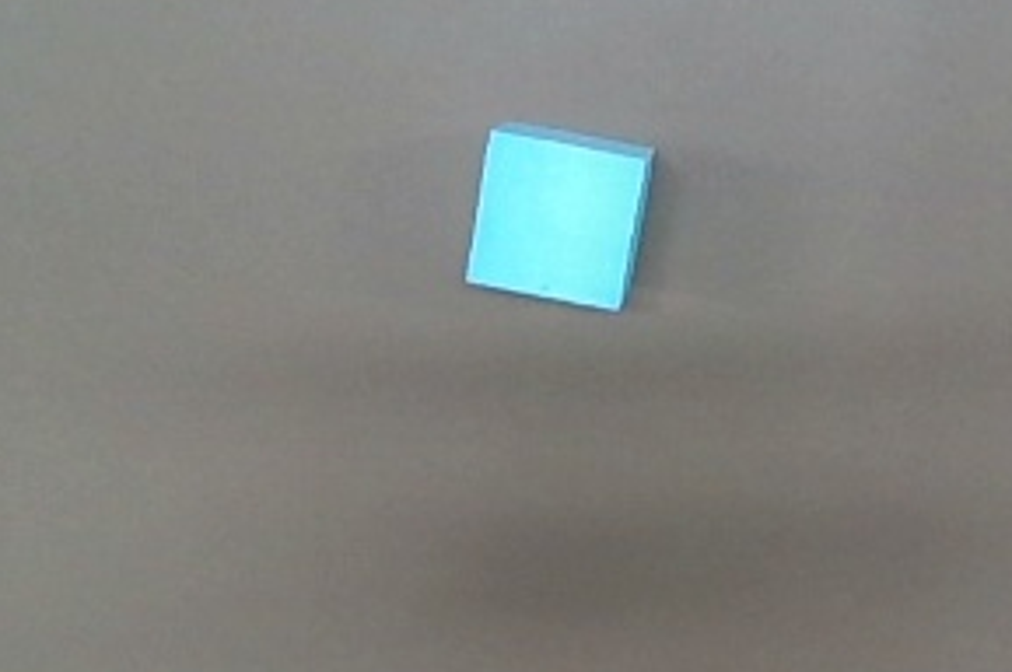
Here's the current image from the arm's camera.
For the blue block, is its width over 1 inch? yes
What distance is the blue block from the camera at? 20.5 inches
